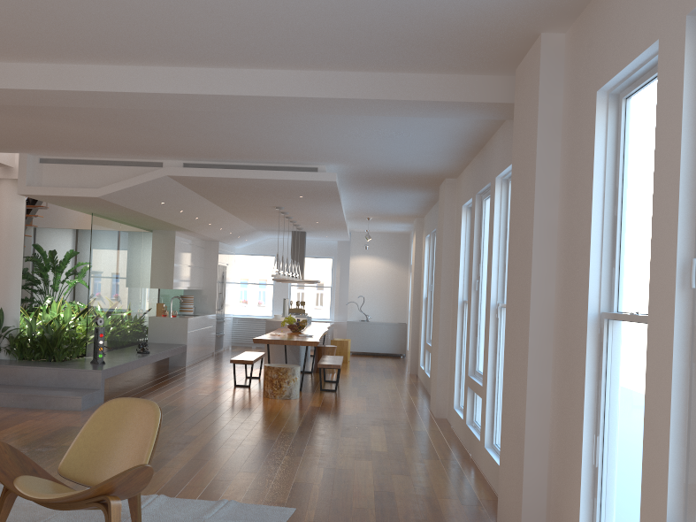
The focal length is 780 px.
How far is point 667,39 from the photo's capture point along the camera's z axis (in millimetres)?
2788

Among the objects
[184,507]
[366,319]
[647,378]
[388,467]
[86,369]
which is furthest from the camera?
[366,319]

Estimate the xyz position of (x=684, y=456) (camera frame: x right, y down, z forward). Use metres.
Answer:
(1.09, 0.63, 2.58)

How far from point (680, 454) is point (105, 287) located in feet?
30.7

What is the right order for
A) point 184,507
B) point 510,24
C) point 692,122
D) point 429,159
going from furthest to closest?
point 429,159
point 184,507
point 510,24
point 692,122

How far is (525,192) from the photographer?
445 centimetres

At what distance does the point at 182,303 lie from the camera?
14765 millimetres

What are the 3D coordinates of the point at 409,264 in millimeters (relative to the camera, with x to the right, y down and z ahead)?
(1341, 71, 17401)

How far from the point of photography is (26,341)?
9.35m

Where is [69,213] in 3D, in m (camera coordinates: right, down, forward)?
(-4.94, -0.84, 13.72)

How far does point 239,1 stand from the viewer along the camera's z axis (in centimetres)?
391

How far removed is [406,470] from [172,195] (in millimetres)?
4867

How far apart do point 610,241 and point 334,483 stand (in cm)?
292

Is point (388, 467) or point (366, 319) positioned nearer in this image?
point (388, 467)

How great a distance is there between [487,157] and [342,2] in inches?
123

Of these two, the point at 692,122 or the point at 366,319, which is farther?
the point at 366,319

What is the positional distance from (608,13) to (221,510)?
3444 millimetres

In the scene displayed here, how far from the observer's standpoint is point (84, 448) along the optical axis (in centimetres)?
416

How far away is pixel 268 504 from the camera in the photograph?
16.2ft

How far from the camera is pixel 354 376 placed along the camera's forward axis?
1275 centimetres

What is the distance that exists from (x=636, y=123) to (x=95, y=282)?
332 inches

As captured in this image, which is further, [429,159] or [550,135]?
[429,159]

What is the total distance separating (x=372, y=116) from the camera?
19.5 feet
